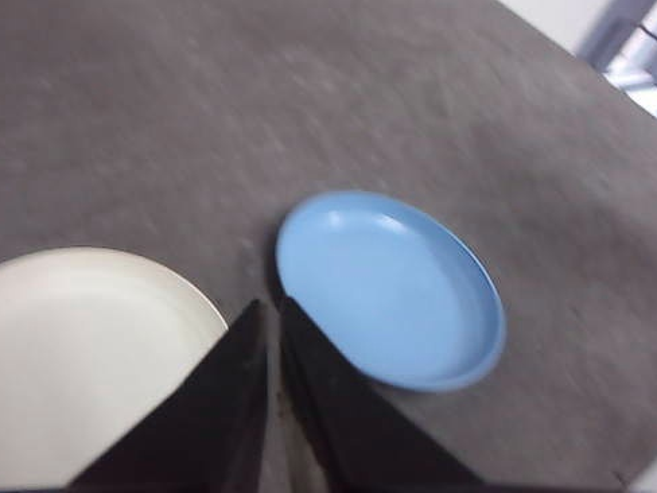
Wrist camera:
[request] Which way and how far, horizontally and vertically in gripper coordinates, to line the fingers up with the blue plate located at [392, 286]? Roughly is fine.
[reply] 0.10 metres right and 0.21 metres down.
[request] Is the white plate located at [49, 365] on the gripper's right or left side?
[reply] Left.
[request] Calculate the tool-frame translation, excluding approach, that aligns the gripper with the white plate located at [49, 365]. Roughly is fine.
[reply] 0.15 metres left and 0.19 metres down.
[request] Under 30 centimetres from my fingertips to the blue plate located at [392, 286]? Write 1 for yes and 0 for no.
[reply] 0
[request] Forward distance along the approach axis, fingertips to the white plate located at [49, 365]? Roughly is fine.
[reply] Approximately 0.23 metres.
